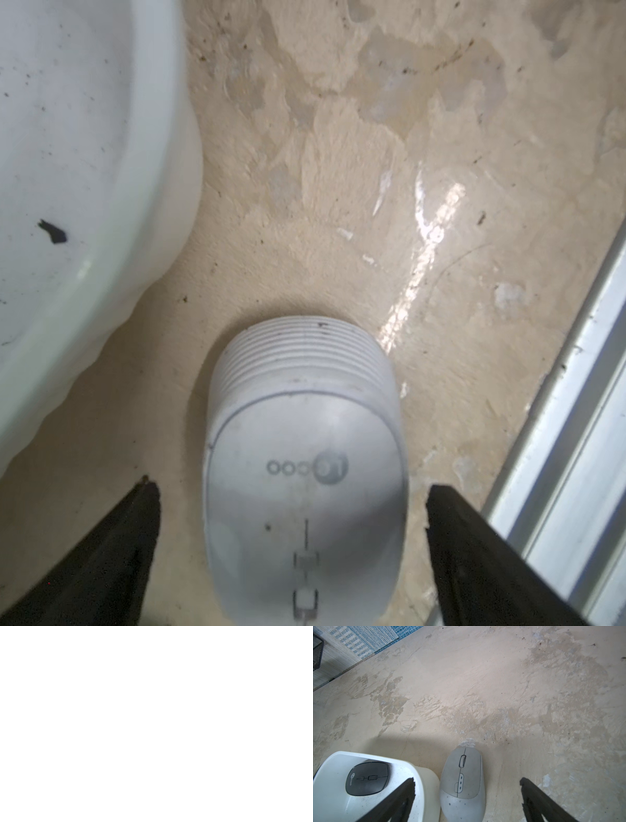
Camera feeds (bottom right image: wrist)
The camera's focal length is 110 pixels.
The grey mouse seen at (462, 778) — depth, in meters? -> 0.152 meters.
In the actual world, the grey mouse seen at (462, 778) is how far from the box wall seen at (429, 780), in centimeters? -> 5.5 centimeters.
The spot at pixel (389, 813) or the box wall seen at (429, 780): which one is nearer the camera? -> The spot at pixel (389, 813).
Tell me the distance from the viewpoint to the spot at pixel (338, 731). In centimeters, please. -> 35.0 centimeters.
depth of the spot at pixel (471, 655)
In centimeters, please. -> 27.4 centimeters.
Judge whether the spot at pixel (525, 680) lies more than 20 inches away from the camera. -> No.
